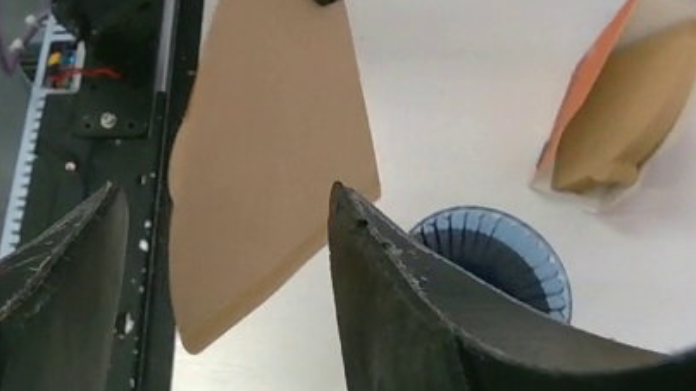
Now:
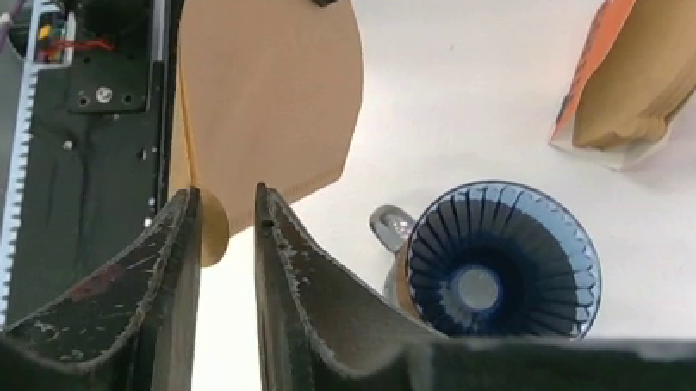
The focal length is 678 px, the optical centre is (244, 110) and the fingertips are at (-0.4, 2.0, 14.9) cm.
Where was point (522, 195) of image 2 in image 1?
[501, 221]
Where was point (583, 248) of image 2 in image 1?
[555, 273]
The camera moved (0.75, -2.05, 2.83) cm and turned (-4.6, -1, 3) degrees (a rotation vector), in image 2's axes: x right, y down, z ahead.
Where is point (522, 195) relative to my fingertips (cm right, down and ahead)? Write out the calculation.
Same point in image 1: (501, 221)
Lens distortion: small
With the camera's turn undone = (501, 221) rotated by (4.6, 1, -3) degrees = (516, 152)
Disparity in y = 152 − 195 = -43 px
Pixels from centre = 152 − 110 = 42 px
Depth = (focal length × move down − pixels from centre × move ahead) / disparity = (678 × (-2.05) − 42 × 2.83) / (-43) = (-1389.9 − 118.86) / (-43) = -1508.76 / (-43) = 35.1 cm
Right of the camera = (x − centre x) × depth / focal length = (522 − 244) × 35.1 / 678 = 14.4 cm
Down from the camera = (y − centre y) × depth / focal length = (195 − 110) × 35.1 / 678 = 4.4 cm
Offset = (right, down, depth) − fingertips = (14.4, 4.4, 35.1) − (-0.4, 2.0, 14.9) = (14.8, 2.4, 20.2) cm
Between the fingers? no
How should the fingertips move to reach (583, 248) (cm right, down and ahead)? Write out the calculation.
Same point in image 1: (555, 273)
Lens distortion: small
With the camera's turn undone = (555, 273) rotated by (4.6, 1, -3) degrees = (571, 201)
Disparity in y = 201 − 248 = -47 px
Pixels from centre = 201 − 110 = 91 px
Depth = (focal length × move down − pixels from centre × move ahead) / disparity = (678 × (-2.05) − 91 × 2.83) / (-47) = (-1389.9 − 257.53) / (-47) = -1647.43 / (-47) = 35.1 cm
Right of the camera ≈ 17.7 cm
Down from the camera ≈ 7.2 cm
Offset = (right, down, depth) − fingertips = (17.7, 7.2, 35.1) − (-0.4, 2.0, 14.9) = (18.1, 5.2, 20.2) cm
Between the fingers? no
